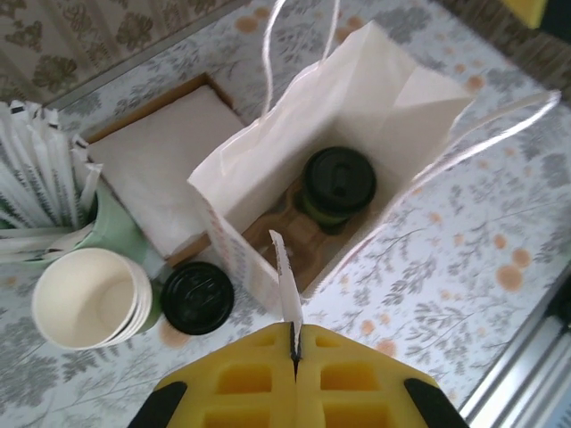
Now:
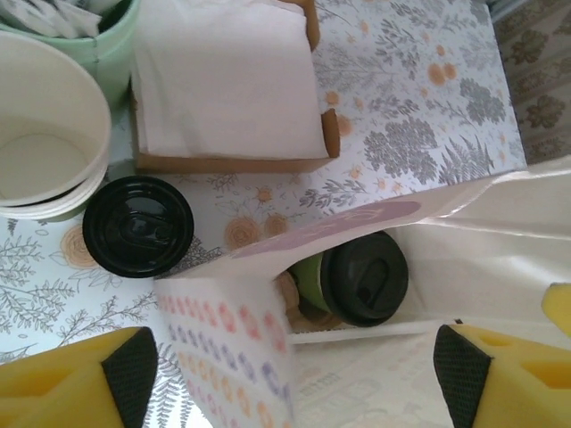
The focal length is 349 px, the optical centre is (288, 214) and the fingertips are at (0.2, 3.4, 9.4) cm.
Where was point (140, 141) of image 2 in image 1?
[161, 251]
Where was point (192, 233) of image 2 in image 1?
[228, 279]
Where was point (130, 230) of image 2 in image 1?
[193, 304]
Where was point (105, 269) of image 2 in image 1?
[198, 336]
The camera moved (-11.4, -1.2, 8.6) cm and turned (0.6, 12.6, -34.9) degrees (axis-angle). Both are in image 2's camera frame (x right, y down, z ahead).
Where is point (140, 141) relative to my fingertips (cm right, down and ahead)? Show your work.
Match in image 1: (161, 251)
Lens distortion: small
Corrected for the turn = (161, 251) rotated by (-0.6, -12.6, 34.9) degrees = (70, 146)
Disparity in x = 70 − 140 = -70 px
Pixels from centre = 70 − 288 = -218 px
Depth = (focal length × move right − pixels from centre × move ahead) / disparity = (349 × (-11.4) − (-218) × 8.6) / (-70) = (-3978.6 − (-1874.8)) / (-70) = -2103.8 / (-70) = 30.1 cm
Right of the camera ≈ -12.9 cm
Down from the camera ≈ -6.4 cm
Offset = (right, down, depth) − fingertips = (-12.9, -6.4, 30.1) − (0.2, 3.4, 9.4) = (-13.1, -9.8, 20.7) cm
Would the fingertips close on that exact spot? no
